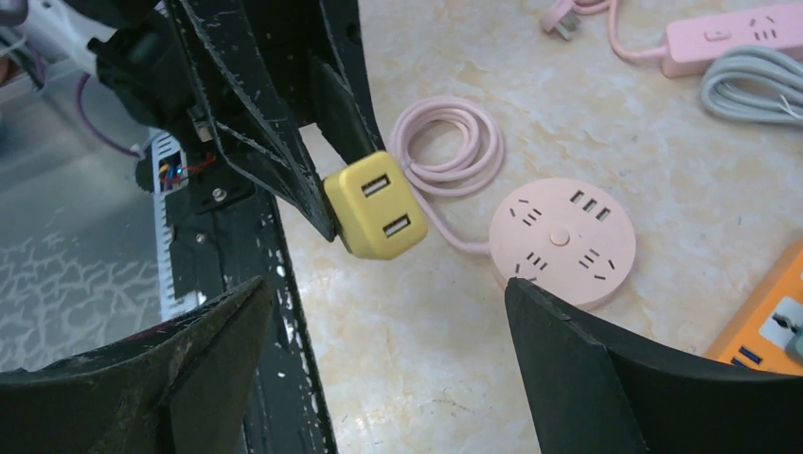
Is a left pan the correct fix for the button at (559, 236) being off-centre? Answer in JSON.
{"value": "no"}

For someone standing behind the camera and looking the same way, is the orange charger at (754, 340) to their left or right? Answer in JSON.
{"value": "right"}

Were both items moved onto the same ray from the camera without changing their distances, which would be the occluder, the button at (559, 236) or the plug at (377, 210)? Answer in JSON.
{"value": "the plug"}

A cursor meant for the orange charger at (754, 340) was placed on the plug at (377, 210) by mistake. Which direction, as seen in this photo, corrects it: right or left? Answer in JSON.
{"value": "right"}

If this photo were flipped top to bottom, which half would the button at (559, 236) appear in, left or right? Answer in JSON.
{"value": "right"}

